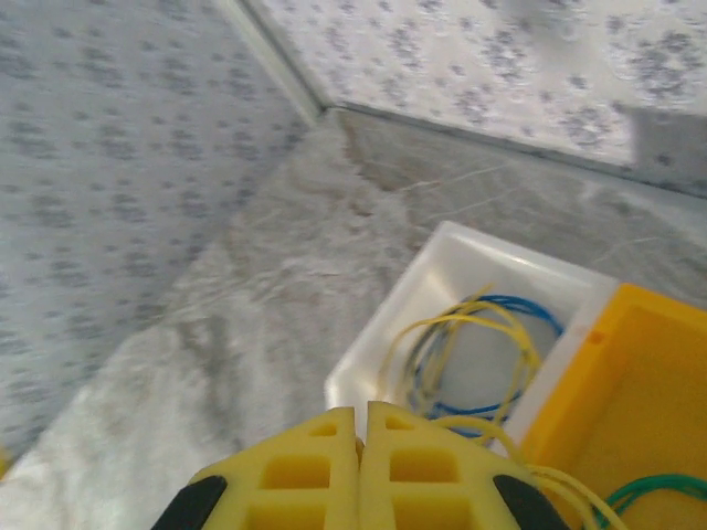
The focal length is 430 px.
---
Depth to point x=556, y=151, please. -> 39.0 cm.
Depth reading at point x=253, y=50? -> 59.6 cm.
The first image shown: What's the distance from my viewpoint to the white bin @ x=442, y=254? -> 30.4 cm.
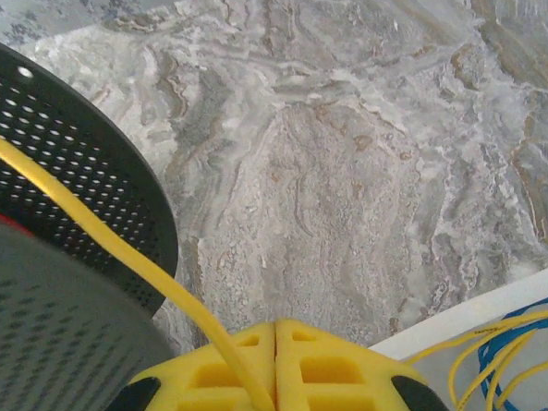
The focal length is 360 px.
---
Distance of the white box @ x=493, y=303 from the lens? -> 15.3 cm.
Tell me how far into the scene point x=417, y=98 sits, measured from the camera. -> 29.9 cm.
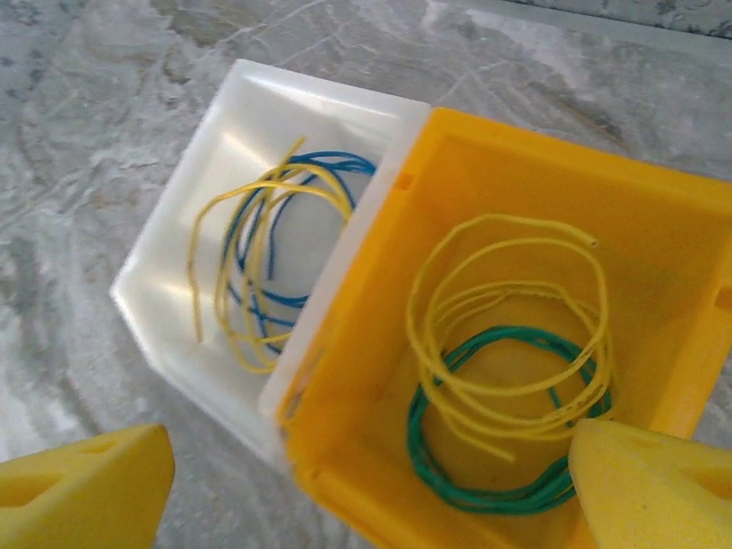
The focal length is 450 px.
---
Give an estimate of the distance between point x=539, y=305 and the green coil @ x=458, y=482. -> 9.1 cm.
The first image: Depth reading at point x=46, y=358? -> 59.7 cm.
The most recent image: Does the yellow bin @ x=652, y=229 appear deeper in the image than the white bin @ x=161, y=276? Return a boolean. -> False
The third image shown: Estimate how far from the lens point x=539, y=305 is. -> 21.2 cm.
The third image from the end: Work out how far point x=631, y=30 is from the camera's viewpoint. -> 25.5 cm.
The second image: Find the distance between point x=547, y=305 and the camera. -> 17.9 cm.
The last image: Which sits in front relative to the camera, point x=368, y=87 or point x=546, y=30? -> Point x=546, y=30.
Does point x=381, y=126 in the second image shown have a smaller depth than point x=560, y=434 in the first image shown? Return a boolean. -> False
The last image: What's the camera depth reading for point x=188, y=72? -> 37.7 cm.
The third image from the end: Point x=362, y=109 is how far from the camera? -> 58.7 cm.
